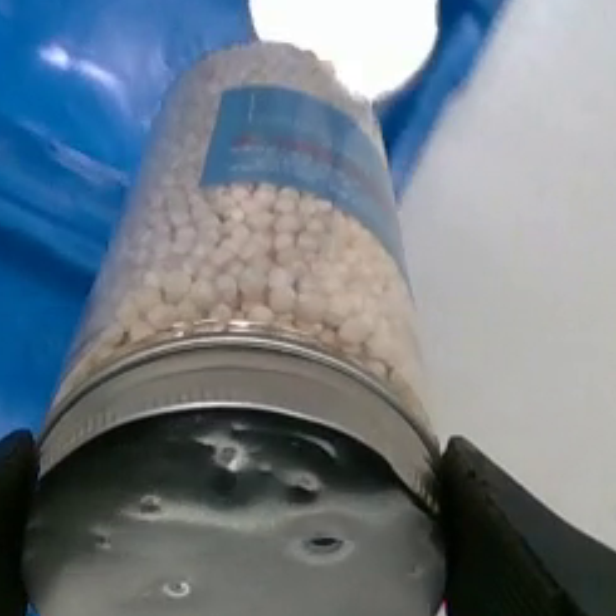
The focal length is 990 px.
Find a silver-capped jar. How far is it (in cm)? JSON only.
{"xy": [235, 551], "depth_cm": 12.5}
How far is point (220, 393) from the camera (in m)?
0.117
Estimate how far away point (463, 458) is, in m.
0.134
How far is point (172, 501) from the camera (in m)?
0.121
